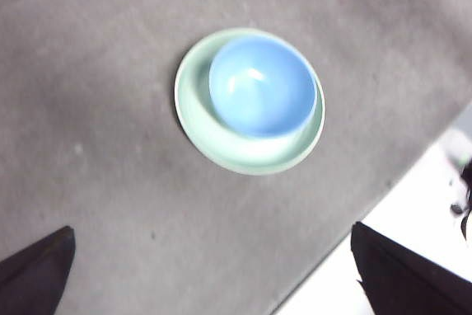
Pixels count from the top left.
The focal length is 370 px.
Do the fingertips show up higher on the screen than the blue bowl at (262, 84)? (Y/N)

N

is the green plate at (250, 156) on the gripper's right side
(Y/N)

Y

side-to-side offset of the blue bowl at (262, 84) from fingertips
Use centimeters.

6.4 right

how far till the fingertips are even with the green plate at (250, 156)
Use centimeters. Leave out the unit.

33.9

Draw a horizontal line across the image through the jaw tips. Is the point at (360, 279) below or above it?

below

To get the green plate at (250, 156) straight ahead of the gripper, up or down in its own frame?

down

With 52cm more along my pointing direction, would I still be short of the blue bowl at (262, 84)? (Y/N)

N

